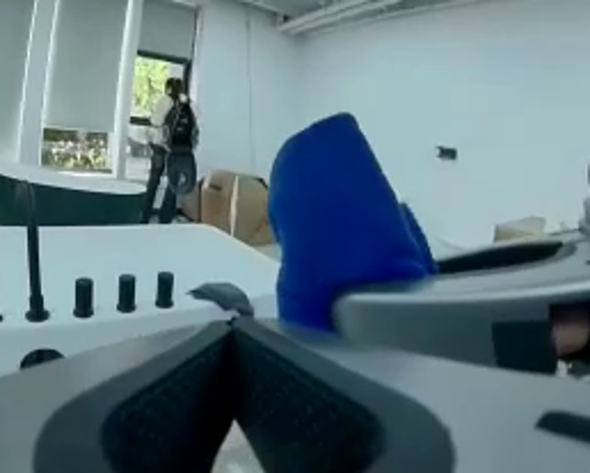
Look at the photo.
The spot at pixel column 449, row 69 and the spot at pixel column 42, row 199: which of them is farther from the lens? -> The spot at pixel column 449, row 69.
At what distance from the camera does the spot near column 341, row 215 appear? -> Approximately 0.14 metres.
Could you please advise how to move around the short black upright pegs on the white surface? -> Slowly, without bumping them
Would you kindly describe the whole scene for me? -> A bright room with white walls has a white work surface with several black upright pegs, and a blue object stands near the grey gripper parts in the foreground. In the background, a person with a dark backpack stands by the windows near a brown cardboard box.
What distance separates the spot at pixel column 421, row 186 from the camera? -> Approximately 3.46 metres.
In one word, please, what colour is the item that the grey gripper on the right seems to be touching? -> Blue
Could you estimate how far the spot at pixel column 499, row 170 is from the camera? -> Approximately 2.89 metres.
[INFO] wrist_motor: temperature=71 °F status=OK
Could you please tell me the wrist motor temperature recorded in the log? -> 71 °F
